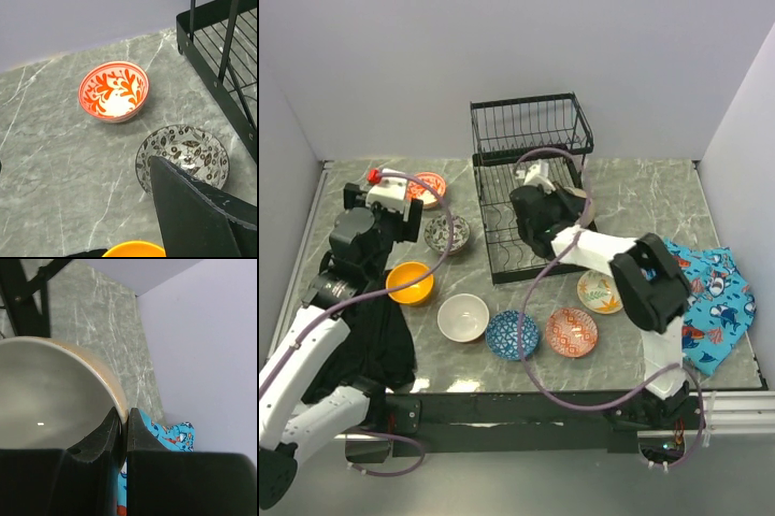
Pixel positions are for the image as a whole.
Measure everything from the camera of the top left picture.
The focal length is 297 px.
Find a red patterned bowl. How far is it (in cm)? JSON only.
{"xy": [113, 91], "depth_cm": 52.3}
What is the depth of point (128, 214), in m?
0.422
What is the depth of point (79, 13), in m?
0.555
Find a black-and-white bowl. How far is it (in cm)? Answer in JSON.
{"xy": [183, 159], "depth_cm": 43.0}
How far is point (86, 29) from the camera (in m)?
0.585
